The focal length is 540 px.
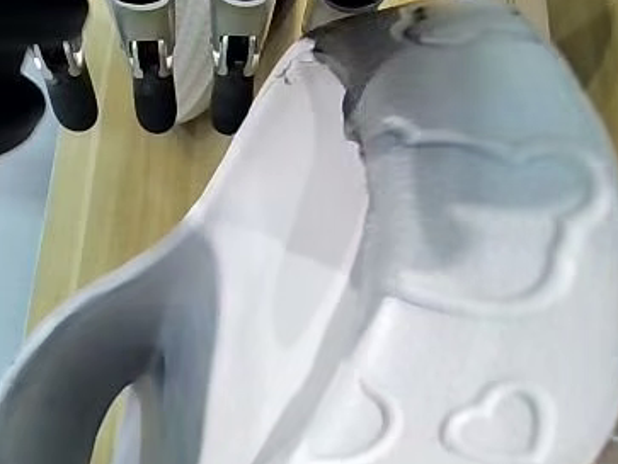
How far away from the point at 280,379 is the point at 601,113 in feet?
0.96

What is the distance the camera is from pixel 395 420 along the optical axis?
2.71 inches

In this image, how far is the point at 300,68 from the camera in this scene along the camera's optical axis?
0.09m

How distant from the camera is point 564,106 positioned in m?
0.07

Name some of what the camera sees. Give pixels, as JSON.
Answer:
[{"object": "slipper", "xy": [453, 296]}]

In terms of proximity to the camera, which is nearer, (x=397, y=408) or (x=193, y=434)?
(x=397, y=408)

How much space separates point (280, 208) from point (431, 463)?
57 mm

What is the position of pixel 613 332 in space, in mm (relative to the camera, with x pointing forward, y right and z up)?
(68, 33, -11)

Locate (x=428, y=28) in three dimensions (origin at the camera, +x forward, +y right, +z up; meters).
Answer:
(0.079, 0.016, 0.028)

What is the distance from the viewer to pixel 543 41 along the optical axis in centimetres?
7.4

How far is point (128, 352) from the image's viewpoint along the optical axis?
0.427 ft

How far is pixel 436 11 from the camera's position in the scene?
8.1 cm

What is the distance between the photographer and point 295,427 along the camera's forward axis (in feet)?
0.33

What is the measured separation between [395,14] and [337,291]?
0.156 feet

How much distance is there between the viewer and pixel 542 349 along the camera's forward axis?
6.7cm

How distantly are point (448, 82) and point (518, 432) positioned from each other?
1.70 inches

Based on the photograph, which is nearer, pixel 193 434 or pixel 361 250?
pixel 361 250
